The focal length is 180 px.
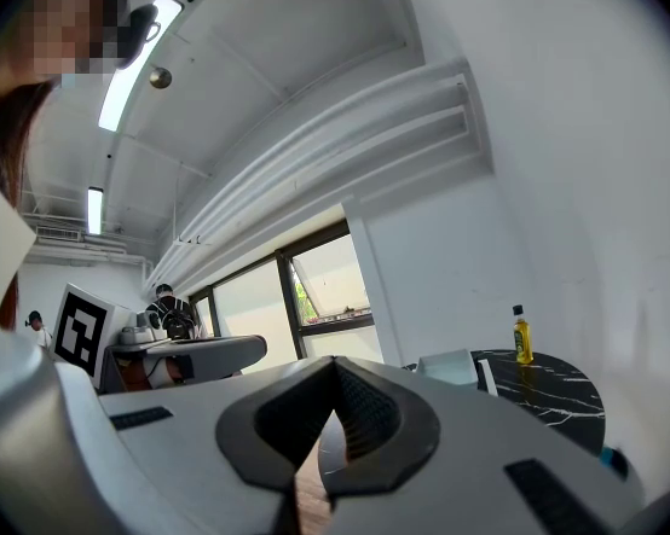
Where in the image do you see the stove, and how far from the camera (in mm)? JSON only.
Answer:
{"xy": [450, 367], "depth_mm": 442}

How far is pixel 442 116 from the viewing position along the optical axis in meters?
0.865

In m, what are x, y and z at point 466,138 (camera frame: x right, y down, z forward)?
(0.881, -0.885, 0.926)

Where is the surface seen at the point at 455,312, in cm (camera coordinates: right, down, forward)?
(71.9, 26.6, 95.5)

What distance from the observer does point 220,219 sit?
4.953 feet

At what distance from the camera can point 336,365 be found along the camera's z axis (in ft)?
0.317

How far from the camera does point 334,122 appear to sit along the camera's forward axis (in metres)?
0.848

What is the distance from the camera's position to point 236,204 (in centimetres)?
138.9

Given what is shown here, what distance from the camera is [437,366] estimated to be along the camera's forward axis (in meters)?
0.483

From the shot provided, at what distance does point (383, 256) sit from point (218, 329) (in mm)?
2930

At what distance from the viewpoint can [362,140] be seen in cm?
101.1

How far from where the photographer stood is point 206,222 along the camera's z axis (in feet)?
4.729

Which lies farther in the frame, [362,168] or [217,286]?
[217,286]

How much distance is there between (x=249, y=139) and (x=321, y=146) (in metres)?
1.397

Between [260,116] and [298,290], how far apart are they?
6.712ft

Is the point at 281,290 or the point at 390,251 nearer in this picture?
the point at 390,251

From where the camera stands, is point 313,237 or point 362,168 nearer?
point 362,168

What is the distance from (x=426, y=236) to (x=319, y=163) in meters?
0.847
